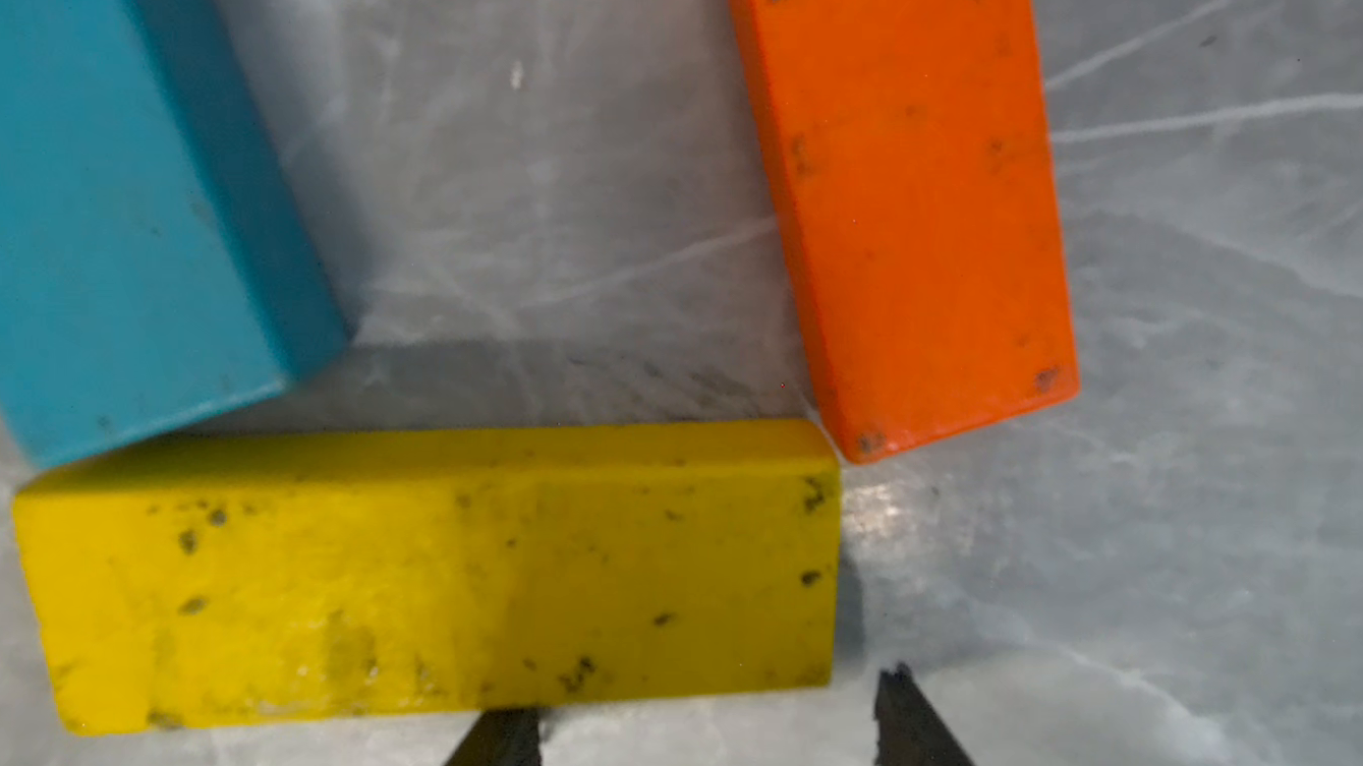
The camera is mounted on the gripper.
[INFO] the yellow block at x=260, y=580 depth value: 8 cm
